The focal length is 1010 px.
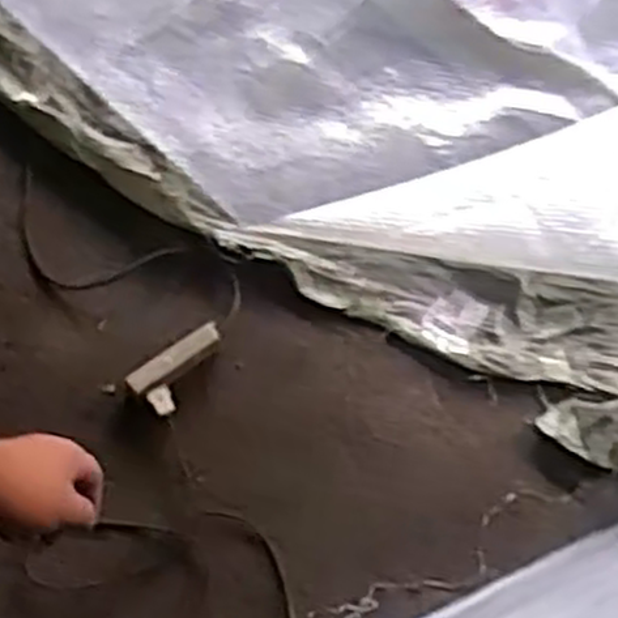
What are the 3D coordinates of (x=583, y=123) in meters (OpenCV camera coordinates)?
(0.448, -0.301, 1.694)

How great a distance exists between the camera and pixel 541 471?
1469 mm

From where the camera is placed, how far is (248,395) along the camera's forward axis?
1.511 metres

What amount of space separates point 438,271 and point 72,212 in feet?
1.939

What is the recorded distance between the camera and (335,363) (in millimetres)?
1542

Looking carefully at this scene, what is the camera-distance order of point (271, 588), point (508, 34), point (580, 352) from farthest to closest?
point (508, 34)
point (580, 352)
point (271, 588)

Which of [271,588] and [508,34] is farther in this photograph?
[508,34]

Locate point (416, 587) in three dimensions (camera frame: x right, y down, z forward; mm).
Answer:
(151, 392, 1398)

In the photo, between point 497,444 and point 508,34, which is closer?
point 497,444

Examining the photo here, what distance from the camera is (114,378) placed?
1520 millimetres

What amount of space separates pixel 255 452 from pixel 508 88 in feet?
2.457

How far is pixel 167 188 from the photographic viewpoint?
1621 millimetres

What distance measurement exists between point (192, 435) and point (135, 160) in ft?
1.529

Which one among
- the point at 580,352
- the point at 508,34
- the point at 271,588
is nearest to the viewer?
the point at 271,588

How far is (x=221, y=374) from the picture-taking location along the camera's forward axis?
151.9cm

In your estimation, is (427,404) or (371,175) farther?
(371,175)

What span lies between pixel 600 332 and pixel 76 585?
0.867 meters

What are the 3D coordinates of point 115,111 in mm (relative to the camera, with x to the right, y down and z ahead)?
(-318, -322, 1686)

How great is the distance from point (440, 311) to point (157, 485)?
0.507m

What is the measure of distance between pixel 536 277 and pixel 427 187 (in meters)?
0.232

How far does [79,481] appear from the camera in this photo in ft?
2.352

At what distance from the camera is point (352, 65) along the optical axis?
174.4cm

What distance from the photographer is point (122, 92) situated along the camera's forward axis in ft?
5.630
